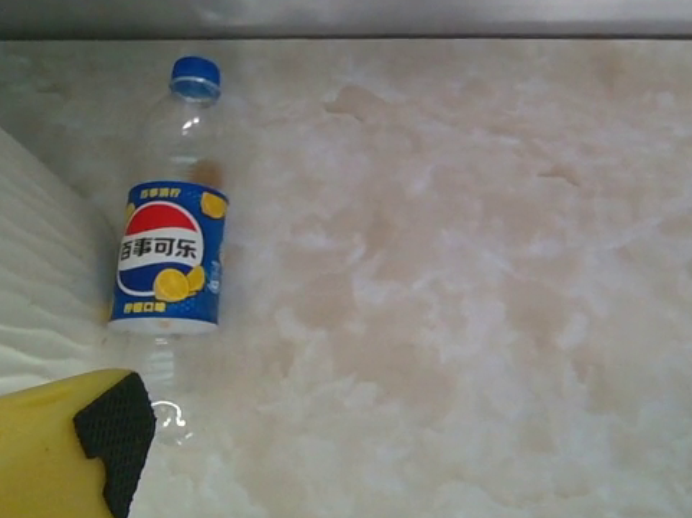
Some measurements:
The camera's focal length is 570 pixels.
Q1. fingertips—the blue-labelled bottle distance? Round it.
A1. ~25 cm

